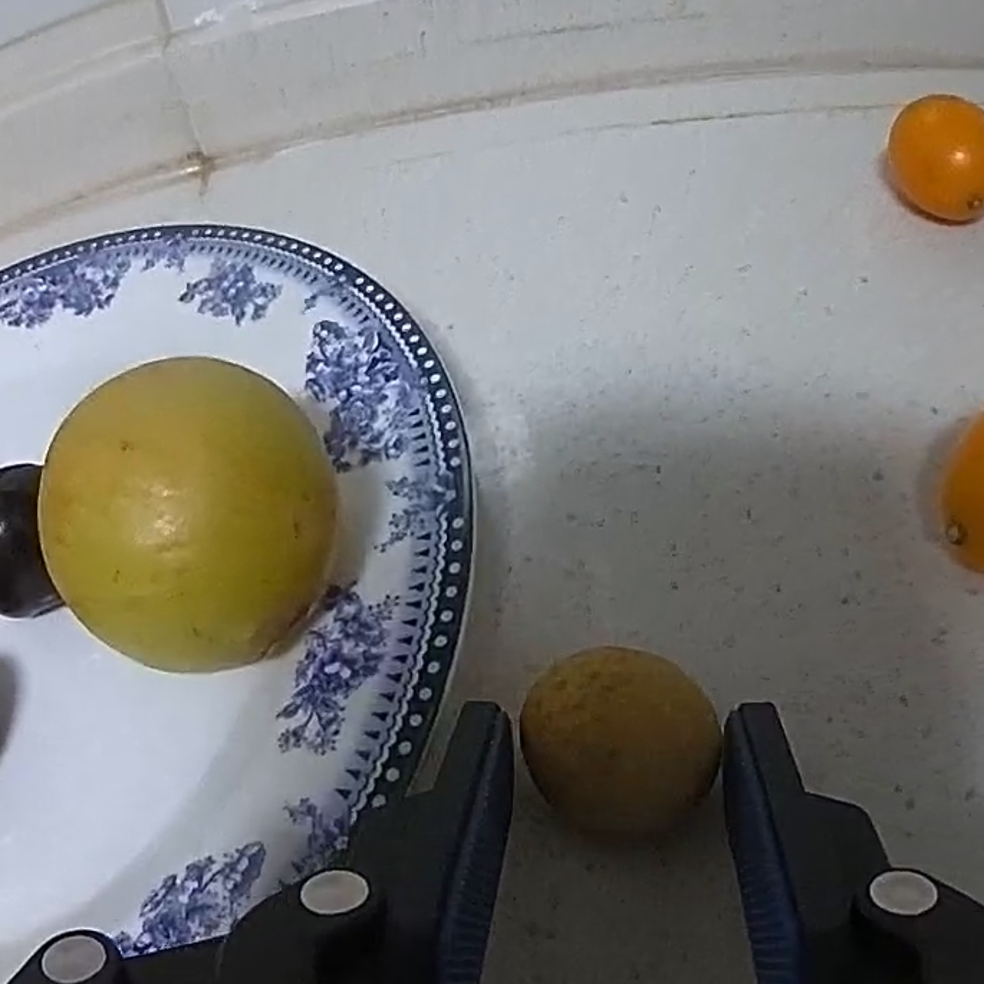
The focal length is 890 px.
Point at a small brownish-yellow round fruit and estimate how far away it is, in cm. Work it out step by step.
Position in the image: (618, 740)
Endpoints: (544, 672), (692, 808)
Size in the image = sqrt((692 - 544)^2 + (808 - 672)^2) = 201 px
Actual size ≈ 2.7 cm
Distance = focal length * actual size / size in the image = 890 * 2.7 / 201 = 12.0 cm
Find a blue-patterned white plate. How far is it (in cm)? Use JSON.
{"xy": [397, 332], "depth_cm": 17.1}
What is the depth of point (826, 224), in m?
0.211
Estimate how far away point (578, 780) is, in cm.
11.1
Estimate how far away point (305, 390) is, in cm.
16.8
